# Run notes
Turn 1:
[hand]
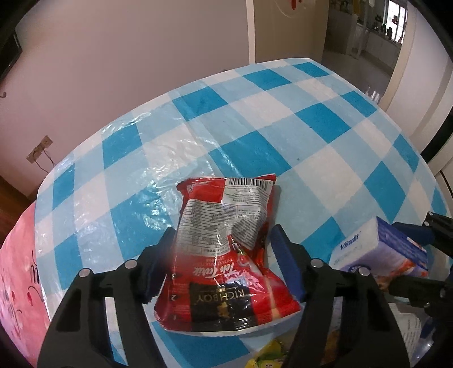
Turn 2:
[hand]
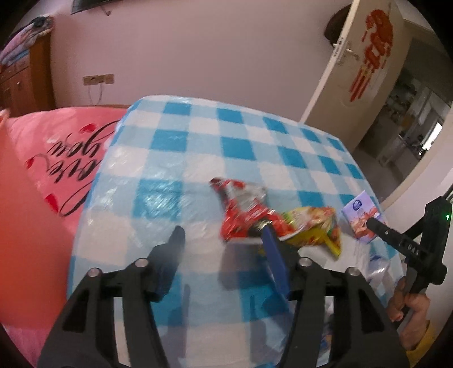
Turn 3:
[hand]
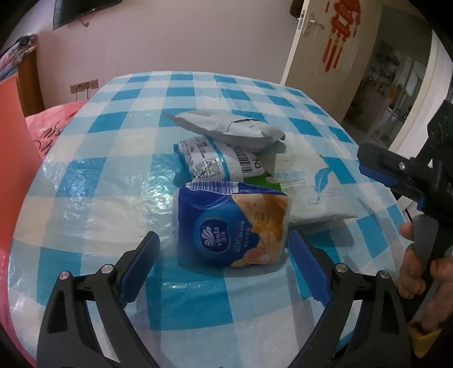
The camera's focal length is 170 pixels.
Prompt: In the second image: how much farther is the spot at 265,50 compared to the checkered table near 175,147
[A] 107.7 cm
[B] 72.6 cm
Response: B

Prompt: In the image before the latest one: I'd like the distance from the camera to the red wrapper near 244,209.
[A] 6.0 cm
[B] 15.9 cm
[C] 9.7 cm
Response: B

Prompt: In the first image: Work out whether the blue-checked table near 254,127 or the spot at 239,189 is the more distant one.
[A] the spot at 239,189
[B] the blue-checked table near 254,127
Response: B

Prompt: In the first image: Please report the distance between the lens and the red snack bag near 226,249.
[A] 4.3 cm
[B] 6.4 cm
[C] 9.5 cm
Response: C

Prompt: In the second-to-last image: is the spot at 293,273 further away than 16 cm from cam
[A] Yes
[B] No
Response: B

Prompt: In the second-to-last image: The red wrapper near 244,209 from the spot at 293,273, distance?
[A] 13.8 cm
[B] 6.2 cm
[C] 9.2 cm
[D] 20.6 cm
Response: C

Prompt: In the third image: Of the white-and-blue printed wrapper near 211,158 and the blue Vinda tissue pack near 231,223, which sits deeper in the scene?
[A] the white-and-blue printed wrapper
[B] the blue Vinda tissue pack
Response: A

